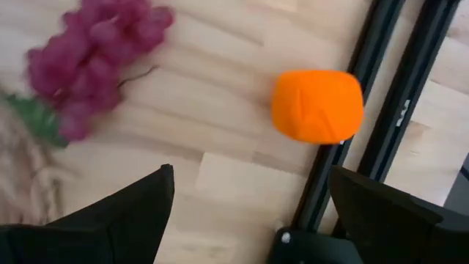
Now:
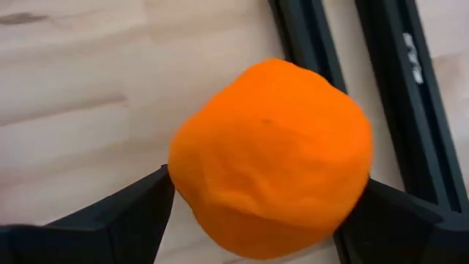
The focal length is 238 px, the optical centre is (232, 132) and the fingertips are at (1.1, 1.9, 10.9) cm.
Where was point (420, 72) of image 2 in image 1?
[401, 122]
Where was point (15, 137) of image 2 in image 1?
[203, 32]
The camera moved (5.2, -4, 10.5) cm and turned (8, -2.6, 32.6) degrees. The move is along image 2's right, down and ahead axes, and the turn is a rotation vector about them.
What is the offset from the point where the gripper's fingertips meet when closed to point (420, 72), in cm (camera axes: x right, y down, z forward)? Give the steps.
Same point in image 1: (401, 122)
Lens distortion: small
With the camera's turn undone = (401, 122) rotated by (-8, 2.6, -32.6) degrees = (389, 60)
Shift in x = 389 − 420 = -31 px
Pixels from centre = 389 − 232 = 157 px
Depth = (focal length × move right − pixels from centre × move ahead) ÷ shift = (238 × 5.2 − 157 × 10.5) ÷ (-31) = (1237.6 − 1648.5) ÷ (-31) = -410.9 ÷ (-31) = 13.3 cm
Right of the camera ≈ 10.7 cm
Down from the camera ≈ -3.4 cm
From the fingertips = (right, down, depth) − fingertips = (10.7, -3.4, 13.3) − (1.1, 1.9, 10.9) = (9.6, -5.3, 2.4) cm
Between the fingers? no
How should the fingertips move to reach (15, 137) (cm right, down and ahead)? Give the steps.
Same point in image 1: (203, 32)
Lens distortion: small
With the camera's turn undone = (203, 32) rotated by (-8, 2.6, -32.6) degrees = (176, 95)
Shift in x = 176 − 15 = 161 px
Pixels from centre = 176 − 232 = -56 px
Depth = (focal length × move right − pixels from centre × move ahead) ÷ shift = (238 × 5.2 − (-56) × 10.5) ÷ 161 = (1237.6 − (-588)) ÷ 161 = 1825.6 ÷ 161 = 11.3 cm
Right of the camera = (x − centre x) × depth ÷ focal length = (15 − 232) × 11.3 ÷ 238 = -10.3 cm
Down from the camera = (y − centre y) × depth ÷ focal length = (137 − 132) × 11.3 ÷ 238 = 0.2 cm
From the fingertips = (right, down, depth) − fingertips = (-10.3, 0.2, 11.3) − (1.1, 1.9, 10.9) = (-11.4, -1.7, 0.4) cm
Between the fingers? no
